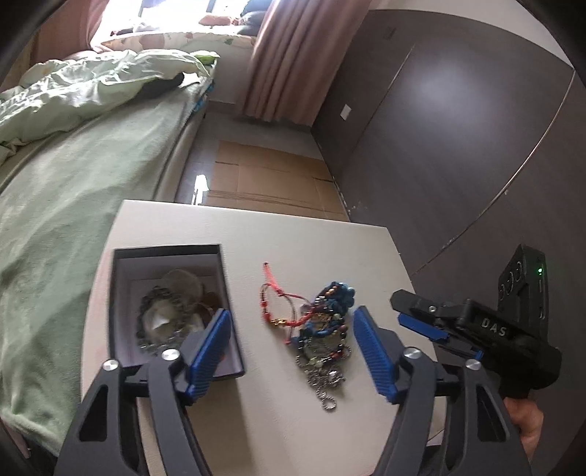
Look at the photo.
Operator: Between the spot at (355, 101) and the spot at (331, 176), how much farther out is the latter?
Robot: In this image, the spot at (331, 176) is behind the spot at (355, 101) by roughly 10.1 inches.
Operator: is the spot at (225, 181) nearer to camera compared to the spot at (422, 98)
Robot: No.
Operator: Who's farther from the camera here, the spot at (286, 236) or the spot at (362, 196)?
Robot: As for the spot at (286, 236) and the spot at (362, 196), the farther away is the spot at (362, 196).
